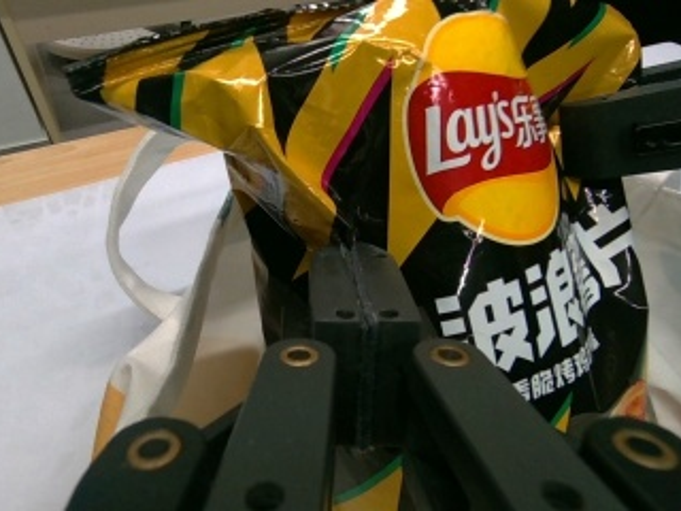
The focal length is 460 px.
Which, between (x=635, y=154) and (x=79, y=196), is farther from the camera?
(x=79, y=196)

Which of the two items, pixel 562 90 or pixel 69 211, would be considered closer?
pixel 562 90

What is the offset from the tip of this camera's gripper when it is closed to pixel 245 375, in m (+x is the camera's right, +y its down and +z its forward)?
(-0.042, 0.046, 0.084)

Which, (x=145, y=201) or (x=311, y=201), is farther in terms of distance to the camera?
(x=145, y=201)

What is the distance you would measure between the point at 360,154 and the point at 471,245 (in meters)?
0.031

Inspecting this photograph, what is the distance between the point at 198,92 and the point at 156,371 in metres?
0.103

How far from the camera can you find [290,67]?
91 mm

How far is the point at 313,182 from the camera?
0.312 feet

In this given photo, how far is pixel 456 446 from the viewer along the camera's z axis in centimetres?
5.8

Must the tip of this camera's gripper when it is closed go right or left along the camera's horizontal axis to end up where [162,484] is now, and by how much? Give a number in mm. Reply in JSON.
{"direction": "left", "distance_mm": 19}

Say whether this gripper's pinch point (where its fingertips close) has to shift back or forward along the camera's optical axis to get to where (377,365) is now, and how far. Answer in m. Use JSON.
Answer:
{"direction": "back", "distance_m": 0.034}

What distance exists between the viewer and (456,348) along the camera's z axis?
7.5 centimetres

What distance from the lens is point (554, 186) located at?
117 mm

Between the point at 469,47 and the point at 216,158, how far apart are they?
28.0 cm

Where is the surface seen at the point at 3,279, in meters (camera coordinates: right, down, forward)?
(-0.198, 0.014, 0.252)

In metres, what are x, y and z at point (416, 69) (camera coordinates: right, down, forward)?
(0.015, -0.039, 0.097)

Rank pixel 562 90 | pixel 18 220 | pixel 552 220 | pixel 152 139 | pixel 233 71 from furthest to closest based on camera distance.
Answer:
pixel 18 220
pixel 152 139
pixel 562 90
pixel 552 220
pixel 233 71

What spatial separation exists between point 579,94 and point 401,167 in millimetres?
76

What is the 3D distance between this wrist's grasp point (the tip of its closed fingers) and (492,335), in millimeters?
36

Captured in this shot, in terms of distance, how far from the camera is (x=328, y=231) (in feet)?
0.335

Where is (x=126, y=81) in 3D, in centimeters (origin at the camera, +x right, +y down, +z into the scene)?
(-4.0, -3.2, 8.2)

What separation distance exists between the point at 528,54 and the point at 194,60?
90 mm

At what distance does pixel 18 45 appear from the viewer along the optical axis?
1.057m

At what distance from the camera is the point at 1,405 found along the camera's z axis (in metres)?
0.203

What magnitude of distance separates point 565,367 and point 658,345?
0.161 metres

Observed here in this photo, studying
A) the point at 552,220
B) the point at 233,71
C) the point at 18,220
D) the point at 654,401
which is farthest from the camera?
the point at 18,220

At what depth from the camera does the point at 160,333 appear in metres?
0.161
